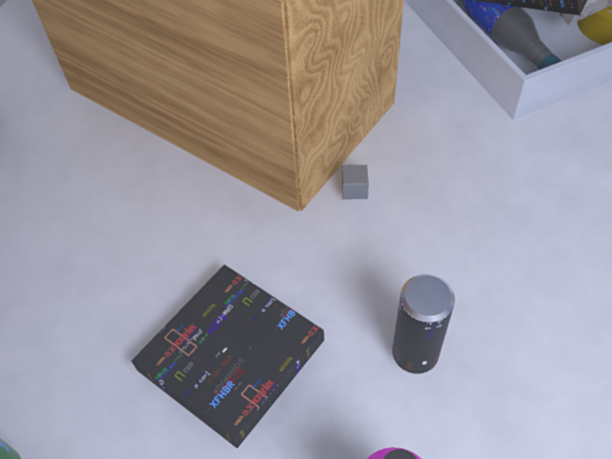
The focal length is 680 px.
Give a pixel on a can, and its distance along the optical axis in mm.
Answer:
(422, 323), 643 mm

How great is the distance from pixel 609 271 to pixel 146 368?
0.555 metres

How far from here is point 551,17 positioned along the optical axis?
1.083m

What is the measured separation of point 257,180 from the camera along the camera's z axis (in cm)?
88.6

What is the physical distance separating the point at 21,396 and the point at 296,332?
307mm

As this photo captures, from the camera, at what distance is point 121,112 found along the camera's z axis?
3.218 ft

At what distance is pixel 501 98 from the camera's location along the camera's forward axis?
96.5 cm

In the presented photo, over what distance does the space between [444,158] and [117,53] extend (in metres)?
0.450

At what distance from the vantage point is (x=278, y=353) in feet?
2.417

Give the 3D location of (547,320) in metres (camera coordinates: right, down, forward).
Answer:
(0.281, 0.106, 0.777)

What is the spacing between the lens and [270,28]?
652 millimetres

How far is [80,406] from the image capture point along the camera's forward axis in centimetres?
74.2

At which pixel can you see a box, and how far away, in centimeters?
[229, 353], 73.9 centimeters

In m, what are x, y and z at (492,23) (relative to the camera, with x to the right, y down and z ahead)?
(0.285, -0.314, 1.018)

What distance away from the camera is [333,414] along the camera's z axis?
28.53 inches

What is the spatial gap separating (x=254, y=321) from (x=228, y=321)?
0.095 ft
